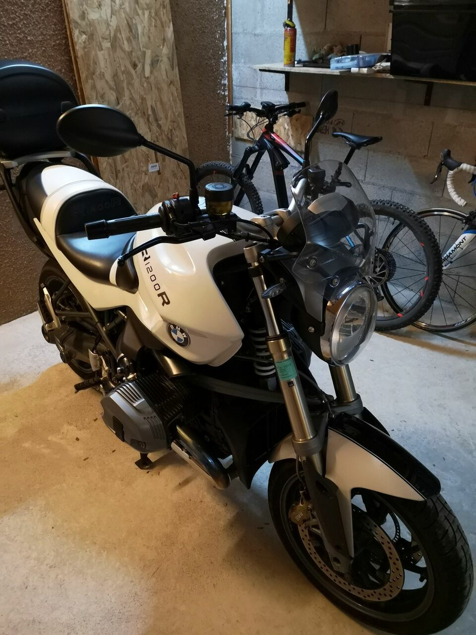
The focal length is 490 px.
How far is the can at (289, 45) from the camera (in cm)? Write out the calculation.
Edges: (289, 20), (289, 66)
Actual size ≈ 26.4 cm
Size in the image = 66 − 20 = 46 px
Distance = focal length × actual size / size in the image = 490 × 26.4 / 46 = 281.2 cm
